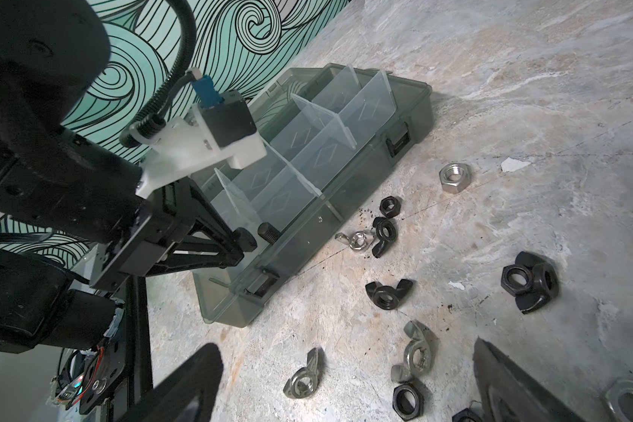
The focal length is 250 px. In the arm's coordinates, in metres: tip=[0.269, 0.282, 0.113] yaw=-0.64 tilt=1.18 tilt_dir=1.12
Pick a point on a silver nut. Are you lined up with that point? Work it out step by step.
Silver nut: at (456, 171)
Going straight down, the gripper lands at: (406, 385)
Gap right in the image ≈ 0.071 m
Gap up in the image ≈ 0.154 m
Image right, in the arm's axes = (cos(yaw), sin(yaw)) = (cos(-0.64), sin(-0.64)) = (0.802, -0.597)
Image up, in the arm's axes = (-sin(yaw), cos(yaw)) = (0.597, 0.802)
Move = gap right · image right + gap up · image up = 0.071 · (0.802, -0.597) + 0.154 · (0.597, 0.802) = (0.149, 0.081) m
New position = tip + move = (0.269, 0.282) + (0.149, 0.081) = (0.418, 0.363) m
Distance to move = √(0.149² + 0.081²) = 0.170 m
Lined up (within 0.02 m)? 0.170 ≥ 0.02, so no
